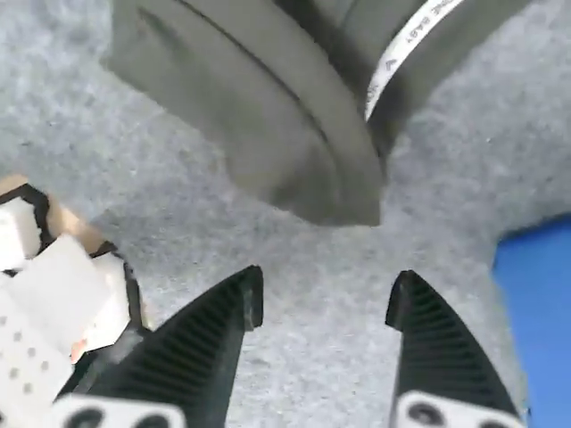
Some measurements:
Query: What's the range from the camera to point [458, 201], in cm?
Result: 19.8
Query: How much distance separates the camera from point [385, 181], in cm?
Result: 19.7
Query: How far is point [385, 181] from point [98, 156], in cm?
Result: 14.2
